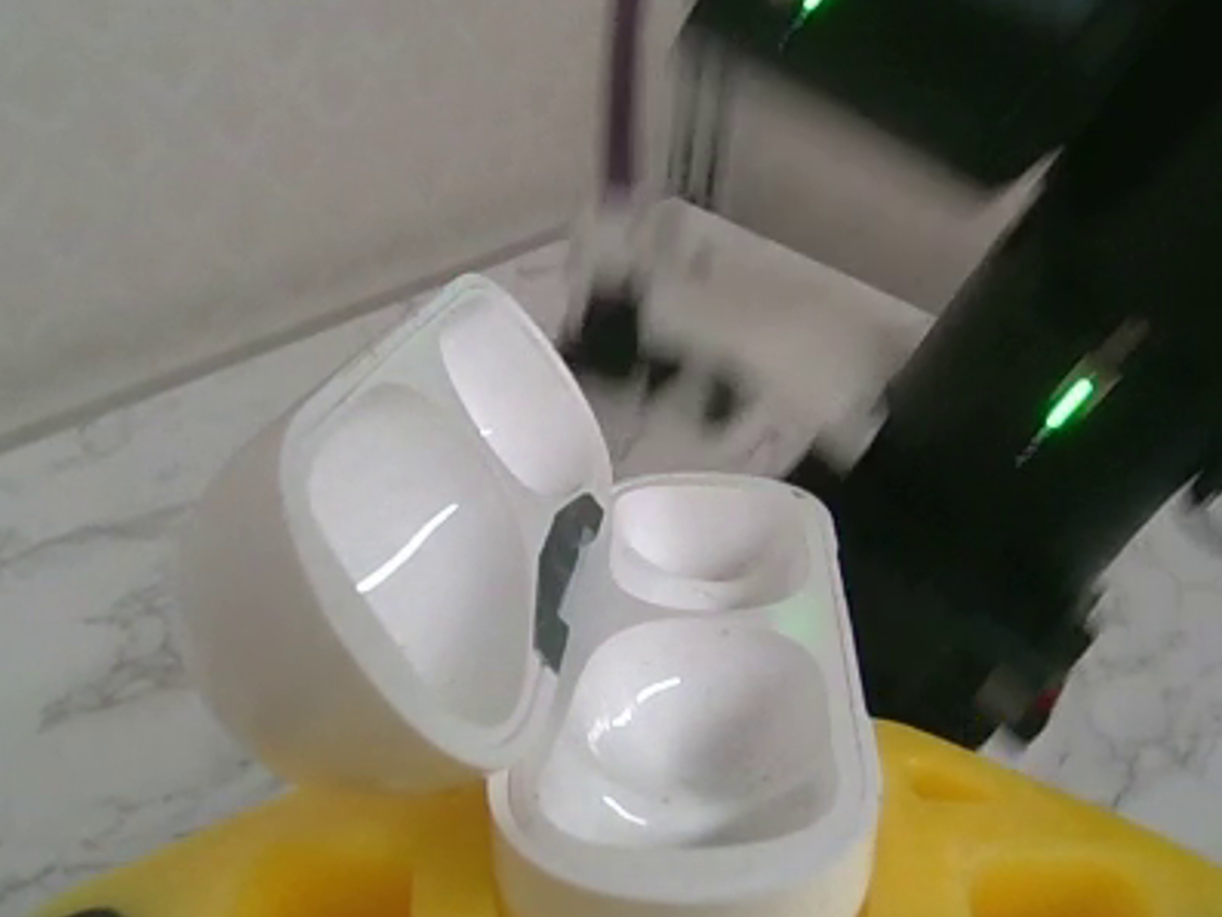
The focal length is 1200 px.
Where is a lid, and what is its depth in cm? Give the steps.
Position in the image: (383, 549)
Edge pixels: (292, 413), (544, 728)
Span in the image = √((544 - 292)² + (728 - 413)²) = 403 px
True span ≈ 2.3 cm
Depth = focal length · true span / span in the image = 1200 · 2.3 / 403 = 6.8 cm
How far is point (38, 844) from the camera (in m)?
0.400
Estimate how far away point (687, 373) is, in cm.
25.1
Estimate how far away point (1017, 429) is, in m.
0.213
